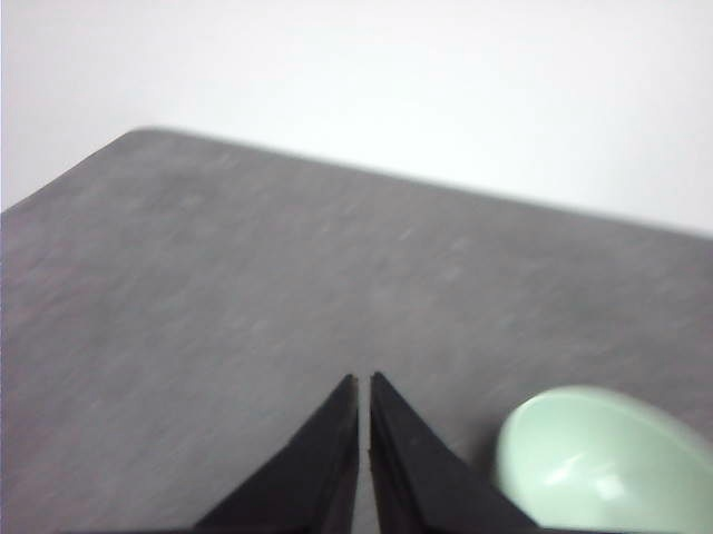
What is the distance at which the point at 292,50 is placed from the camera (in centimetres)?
66.6

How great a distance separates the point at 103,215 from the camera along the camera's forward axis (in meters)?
0.49

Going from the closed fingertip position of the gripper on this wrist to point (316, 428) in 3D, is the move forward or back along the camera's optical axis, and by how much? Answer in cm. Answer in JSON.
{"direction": "back", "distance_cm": 3.0}

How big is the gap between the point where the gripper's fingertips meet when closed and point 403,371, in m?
0.27

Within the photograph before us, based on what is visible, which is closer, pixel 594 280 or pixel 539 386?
pixel 539 386

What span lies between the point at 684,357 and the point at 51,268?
0.57 m

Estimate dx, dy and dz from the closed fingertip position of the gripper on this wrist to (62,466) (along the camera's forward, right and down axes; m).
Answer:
(0.139, -0.157, 0.073)

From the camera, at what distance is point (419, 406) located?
0.35 meters

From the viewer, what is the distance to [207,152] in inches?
27.57

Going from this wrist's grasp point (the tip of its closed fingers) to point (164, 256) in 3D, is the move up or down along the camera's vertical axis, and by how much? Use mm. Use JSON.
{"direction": "up", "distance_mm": 40}

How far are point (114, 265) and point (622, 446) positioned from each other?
399 millimetres

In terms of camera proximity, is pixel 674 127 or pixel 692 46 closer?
pixel 692 46

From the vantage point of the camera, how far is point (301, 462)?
0.269 feet

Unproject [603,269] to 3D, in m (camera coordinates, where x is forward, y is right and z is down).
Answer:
(0.633, 0.297, 0.003)

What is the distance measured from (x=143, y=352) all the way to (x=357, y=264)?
0.23 metres

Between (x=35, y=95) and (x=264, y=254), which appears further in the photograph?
(x=35, y=95)

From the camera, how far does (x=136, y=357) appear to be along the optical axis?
13.35 inches

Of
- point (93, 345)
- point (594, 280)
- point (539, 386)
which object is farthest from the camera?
point (594, 280)

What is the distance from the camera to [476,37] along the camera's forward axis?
0.66m

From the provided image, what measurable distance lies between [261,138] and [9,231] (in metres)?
0.36

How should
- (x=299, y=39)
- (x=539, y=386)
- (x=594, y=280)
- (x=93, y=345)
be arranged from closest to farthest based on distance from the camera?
(x=93, y=345), (x=539, y=386), (x=594, y=280), (x=299, y=39)

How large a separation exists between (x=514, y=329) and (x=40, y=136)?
2.203 feet

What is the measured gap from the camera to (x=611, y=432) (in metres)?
0.31

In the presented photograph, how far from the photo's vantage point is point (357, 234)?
22.54 inches

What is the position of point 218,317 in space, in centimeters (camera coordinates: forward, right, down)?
(39.4, -11.3, 3.9)

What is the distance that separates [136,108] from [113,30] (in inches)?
3.83

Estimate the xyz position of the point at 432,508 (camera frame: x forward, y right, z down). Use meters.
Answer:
(0.070, 0.009, 0.033)
